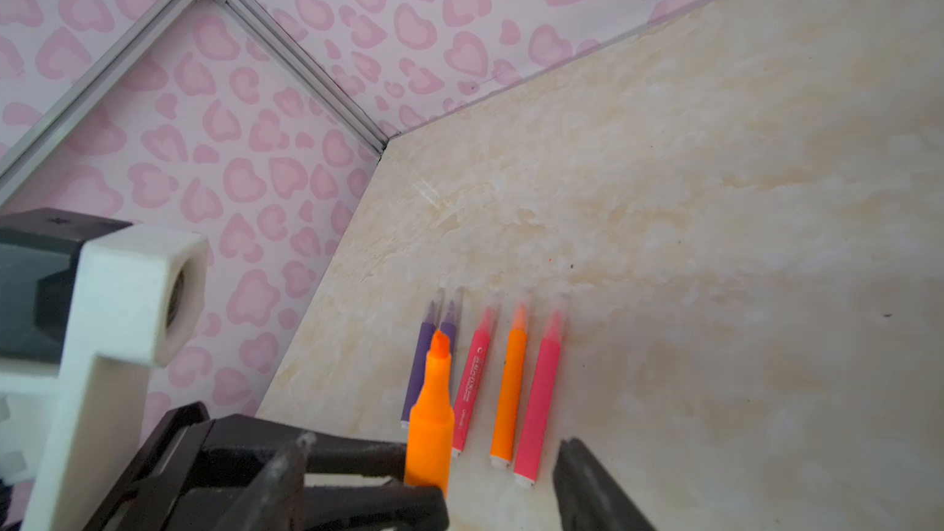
For alignment with the pink-red marker pen at x=530, y=446, what lateral step should the arm take?
(A) left 7.5 centimetres
(B) right 7.5 centimetres
B
What is the fingertip distance to the purple pen at x=437, y=303?
(A) 62.4 centimetres
(B) 35.3 centimetres
B
Lateral offset direction of the orange pen at x=518, y=336 relative to the TCP: left or right?
(A) right
(B) left
A
